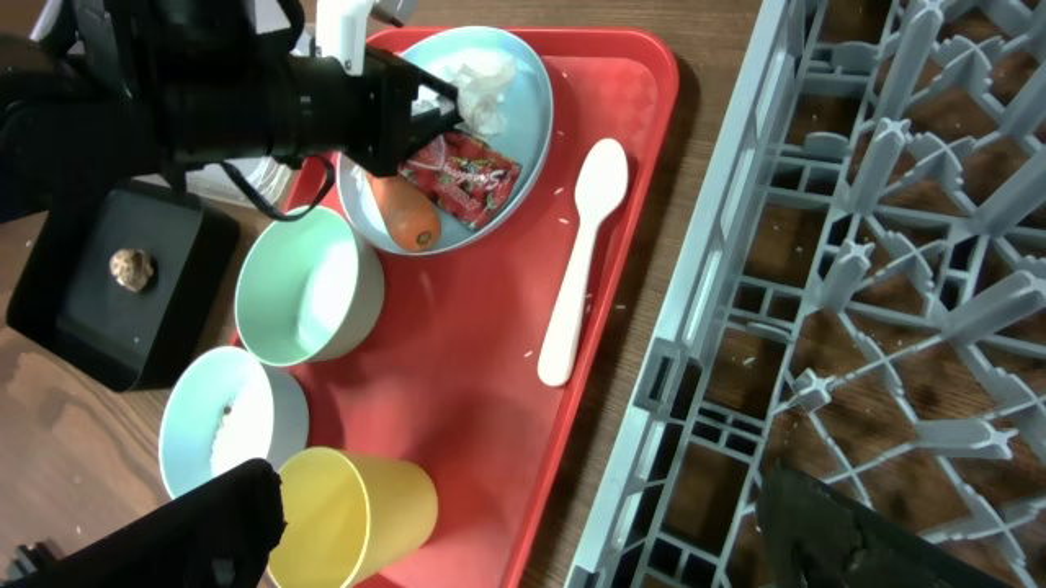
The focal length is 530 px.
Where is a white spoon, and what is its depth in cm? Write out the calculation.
Position in the image: (600, 188)
Edge pixels: (543, 380), (615, 141)
Size in pixels = √((615 − 543)² + (380 − 141)²) = 250 px
True size ≈ 15.8 cm
Distance from the camera = focal length × true size ÷ size in pixels = 530 × 15.8 ÷ 250 = 33.5 cm
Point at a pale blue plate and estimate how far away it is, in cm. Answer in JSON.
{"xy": [525, 141], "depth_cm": 37.3}
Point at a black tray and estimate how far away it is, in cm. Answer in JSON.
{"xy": [118, 332], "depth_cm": 52.7}
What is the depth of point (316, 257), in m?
0.424
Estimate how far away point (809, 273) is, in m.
0.274
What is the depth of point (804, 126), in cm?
30.1
